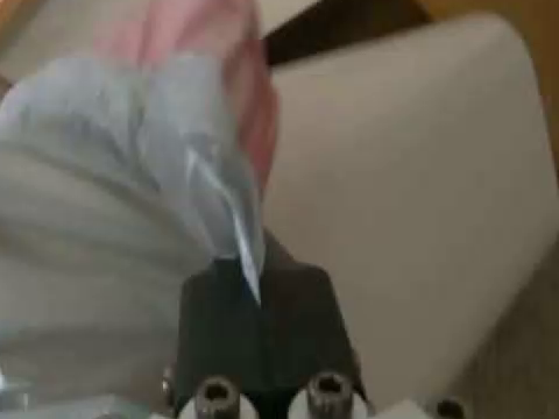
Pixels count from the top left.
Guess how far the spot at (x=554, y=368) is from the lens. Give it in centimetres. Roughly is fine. Approx. 52 centimetres
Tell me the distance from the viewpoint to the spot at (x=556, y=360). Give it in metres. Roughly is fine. Approx. 0.52 metres
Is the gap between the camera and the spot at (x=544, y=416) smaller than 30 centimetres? No
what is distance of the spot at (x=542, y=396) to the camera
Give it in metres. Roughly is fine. Approx. 0.52 metres
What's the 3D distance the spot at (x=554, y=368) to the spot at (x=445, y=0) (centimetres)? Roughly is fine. Approx. 27 centimetres
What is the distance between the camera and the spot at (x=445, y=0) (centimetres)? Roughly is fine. Approx. 41 centimetres
